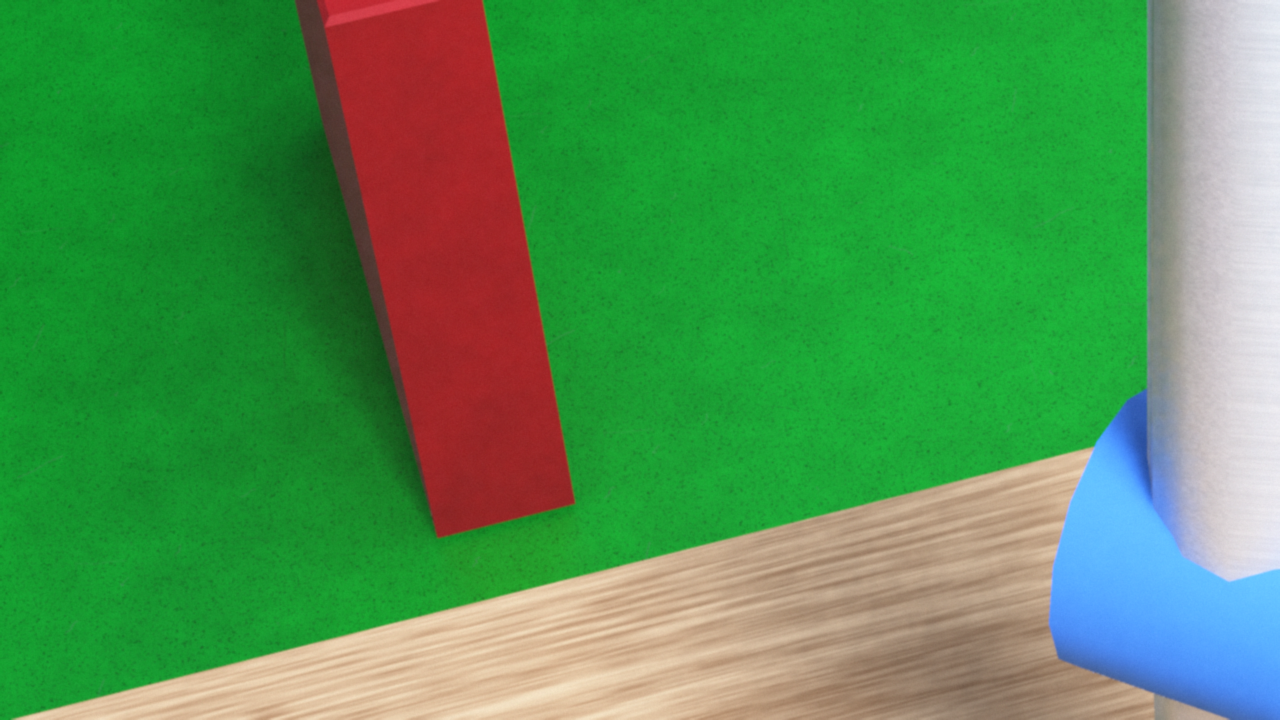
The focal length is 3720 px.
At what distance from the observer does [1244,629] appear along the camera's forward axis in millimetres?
711

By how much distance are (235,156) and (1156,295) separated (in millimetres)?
2029

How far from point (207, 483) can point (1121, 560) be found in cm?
174.2

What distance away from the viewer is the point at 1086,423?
2.366 meters

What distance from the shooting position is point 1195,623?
71.7 centimetres

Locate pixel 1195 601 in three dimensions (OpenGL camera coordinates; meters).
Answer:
(0.107, -0.046, -0.716)

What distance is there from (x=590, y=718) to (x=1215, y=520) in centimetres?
31.3

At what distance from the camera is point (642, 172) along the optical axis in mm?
2606

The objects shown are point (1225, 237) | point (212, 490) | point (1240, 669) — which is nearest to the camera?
point (1225, 237)

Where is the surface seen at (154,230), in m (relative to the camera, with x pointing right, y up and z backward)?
(-0.342, 0.091, -2.623)

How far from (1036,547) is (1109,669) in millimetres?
274

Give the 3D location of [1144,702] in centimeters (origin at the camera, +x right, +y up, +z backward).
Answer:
(13.1, -8.9, -96.7)

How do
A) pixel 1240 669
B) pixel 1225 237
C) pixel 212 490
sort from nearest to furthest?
1. pixel 1225 237
2. pixel 1240 669
3. pixel 212 490

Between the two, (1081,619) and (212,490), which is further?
(212,490)

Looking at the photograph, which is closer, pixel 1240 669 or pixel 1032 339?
pixel 1240 669

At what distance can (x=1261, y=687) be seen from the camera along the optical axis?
2.345 ft

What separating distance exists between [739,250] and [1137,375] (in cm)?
30.0

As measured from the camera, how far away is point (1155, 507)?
0.720m

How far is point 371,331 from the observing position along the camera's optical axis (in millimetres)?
2515

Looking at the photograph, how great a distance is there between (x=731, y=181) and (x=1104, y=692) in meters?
1.630

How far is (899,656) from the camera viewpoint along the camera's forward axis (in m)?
0.989

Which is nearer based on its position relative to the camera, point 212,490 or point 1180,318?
point 1180,318

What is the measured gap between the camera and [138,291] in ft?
8.450
